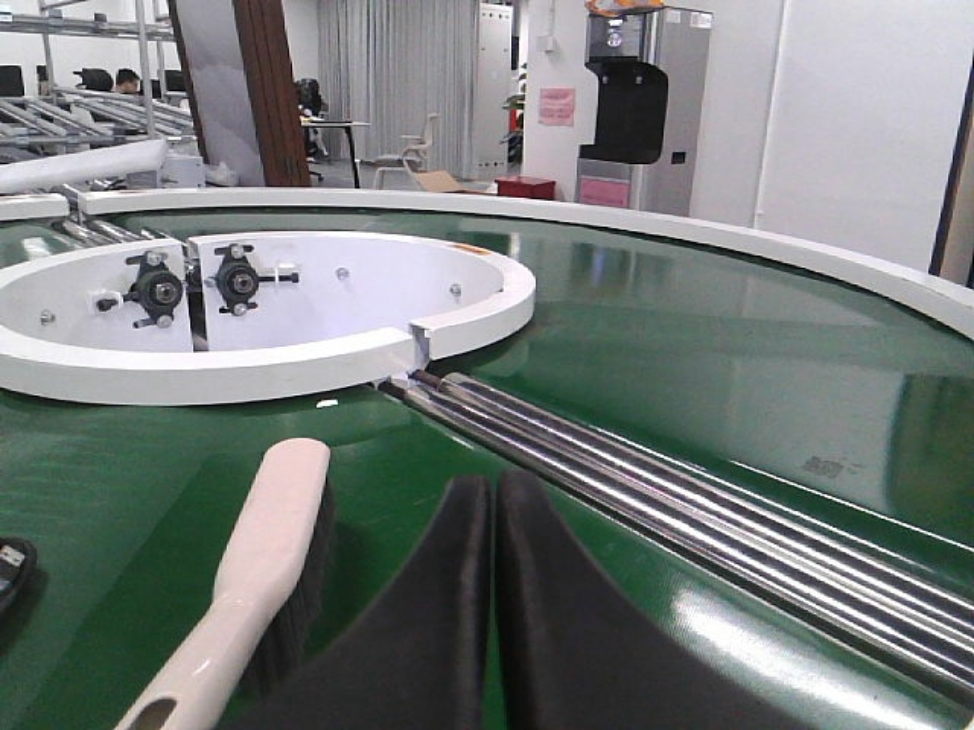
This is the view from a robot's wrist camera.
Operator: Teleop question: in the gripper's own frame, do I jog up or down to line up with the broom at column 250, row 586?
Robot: Down
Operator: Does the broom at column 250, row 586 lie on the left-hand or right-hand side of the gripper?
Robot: Left
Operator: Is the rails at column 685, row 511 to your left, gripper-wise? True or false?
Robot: False
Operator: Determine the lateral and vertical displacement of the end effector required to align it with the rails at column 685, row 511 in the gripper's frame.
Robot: Right 131 mm / down 206 mm
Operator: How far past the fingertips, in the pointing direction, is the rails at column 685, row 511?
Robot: 311 mm
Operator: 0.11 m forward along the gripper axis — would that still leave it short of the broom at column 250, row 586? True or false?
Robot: True
